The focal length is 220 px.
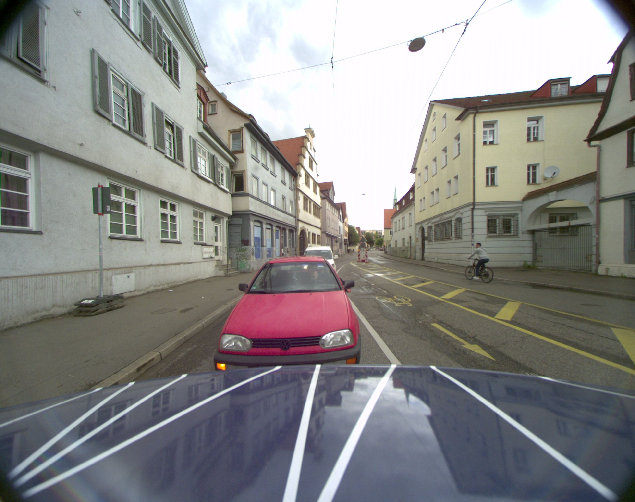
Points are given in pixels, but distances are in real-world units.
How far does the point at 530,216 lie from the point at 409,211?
1643 cm

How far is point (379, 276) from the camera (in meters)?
13.2

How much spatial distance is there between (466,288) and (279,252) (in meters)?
14.3

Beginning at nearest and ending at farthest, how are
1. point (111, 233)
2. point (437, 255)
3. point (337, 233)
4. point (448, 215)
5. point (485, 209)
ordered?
point (111, 233)
point (485, 209)
point (448, 215)
point (437, 255)
point (337, 233)

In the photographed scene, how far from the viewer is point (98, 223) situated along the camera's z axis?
533cm

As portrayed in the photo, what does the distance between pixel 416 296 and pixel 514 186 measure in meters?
13.7

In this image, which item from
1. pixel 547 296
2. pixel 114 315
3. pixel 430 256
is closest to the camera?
pixel 114 315

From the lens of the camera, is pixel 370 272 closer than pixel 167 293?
No

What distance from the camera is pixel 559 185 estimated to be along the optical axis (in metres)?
12.7

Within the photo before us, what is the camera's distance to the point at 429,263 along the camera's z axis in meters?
21.1

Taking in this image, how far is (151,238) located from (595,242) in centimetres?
1939

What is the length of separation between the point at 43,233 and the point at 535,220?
73.5 ft

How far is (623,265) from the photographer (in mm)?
9699

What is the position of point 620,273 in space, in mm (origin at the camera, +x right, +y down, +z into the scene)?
(13076, 861, 9668)

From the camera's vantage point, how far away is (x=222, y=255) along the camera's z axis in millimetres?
13210

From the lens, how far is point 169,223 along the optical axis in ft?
29.4

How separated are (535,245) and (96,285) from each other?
21.7 metres

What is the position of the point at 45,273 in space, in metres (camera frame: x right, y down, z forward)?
(-5.76, 0.42, 4.70)

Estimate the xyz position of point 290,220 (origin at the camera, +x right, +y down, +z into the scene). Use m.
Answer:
(-2.82, -3.26, 22.16)

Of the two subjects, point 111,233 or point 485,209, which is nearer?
point 111,233

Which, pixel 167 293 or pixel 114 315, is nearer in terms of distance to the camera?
pixel 114 315

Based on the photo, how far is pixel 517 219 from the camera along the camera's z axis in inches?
602

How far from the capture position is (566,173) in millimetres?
14523
